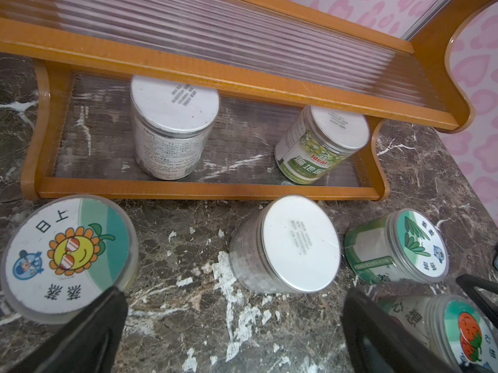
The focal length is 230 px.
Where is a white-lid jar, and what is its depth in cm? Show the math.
Location: (326, 135)
Edge pixels: (300, 112), (337, 164)
Size in pixels = √((337 - 300)² + (164 - 112)²) = 64 px
Physical size ≈ 7.8 cm
Depth = focal length × physical size / size in pixels = 230 × 7.8 / 64 = 28.0 cm
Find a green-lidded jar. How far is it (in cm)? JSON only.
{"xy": [396, 250], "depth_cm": 27.0}
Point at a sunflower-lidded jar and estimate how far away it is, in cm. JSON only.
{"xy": [72, 250], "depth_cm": 16.3}
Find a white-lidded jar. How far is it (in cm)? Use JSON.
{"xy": [176, 109], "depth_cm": 20.5}
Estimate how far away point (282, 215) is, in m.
0.22
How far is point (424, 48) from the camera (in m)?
0.32
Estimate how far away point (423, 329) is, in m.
0.25
